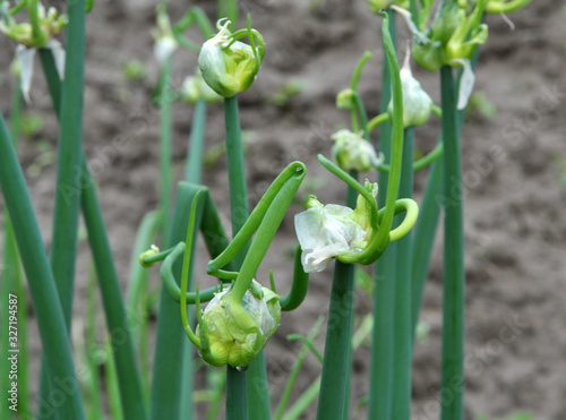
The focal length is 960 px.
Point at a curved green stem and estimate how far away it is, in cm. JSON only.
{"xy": [395, 135], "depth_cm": 35.6}
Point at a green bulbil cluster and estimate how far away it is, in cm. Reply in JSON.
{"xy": [238, 330], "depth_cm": 37.2}
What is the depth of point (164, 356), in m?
0.504
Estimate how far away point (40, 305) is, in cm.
48.5
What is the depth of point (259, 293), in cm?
37.9
